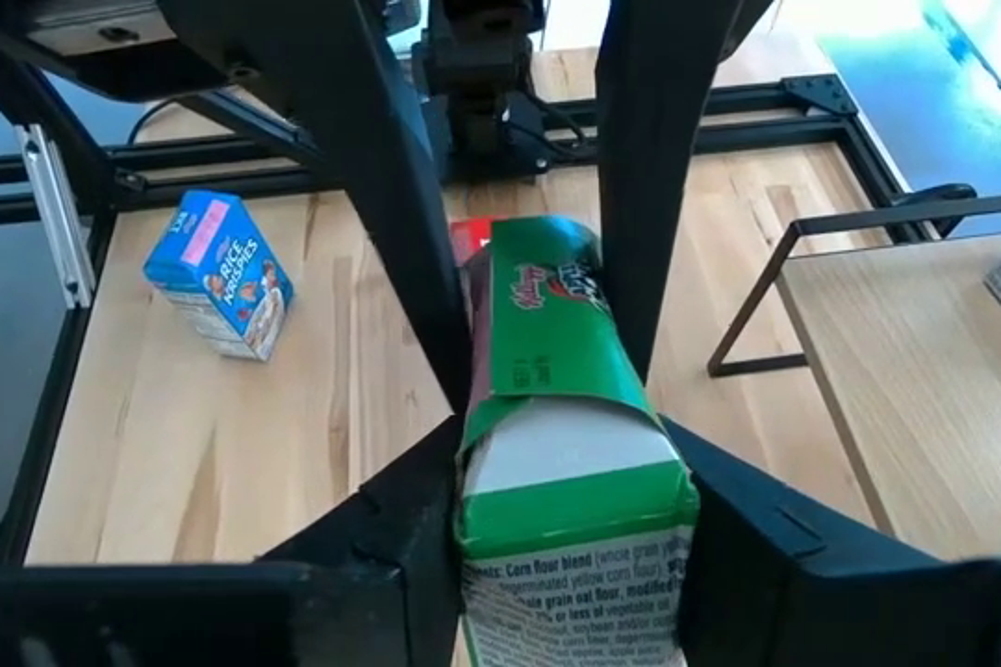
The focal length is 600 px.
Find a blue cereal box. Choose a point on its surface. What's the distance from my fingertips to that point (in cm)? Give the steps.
Where the fingertips would meet: at (563, 437), depth ~ 10.9 cm
Blue cereal box: at (210, 267), depth ~ 40.9 cm
Ahead = object depth - fingertip depth = 40.9 - 10.9 = 30.0 cm
Right of the fingertips ~ -21.2 cm
Down from the fingertips ~ -6.5 cm
Total distance = sqrt(ahead**2 + right**2 + down**2) = sqrt(30.0**2 + (-21.2)**2 + (-6.5)**2) = 37.3 cm
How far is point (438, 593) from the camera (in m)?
0.075
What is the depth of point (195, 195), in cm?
42.2
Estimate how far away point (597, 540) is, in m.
0.077
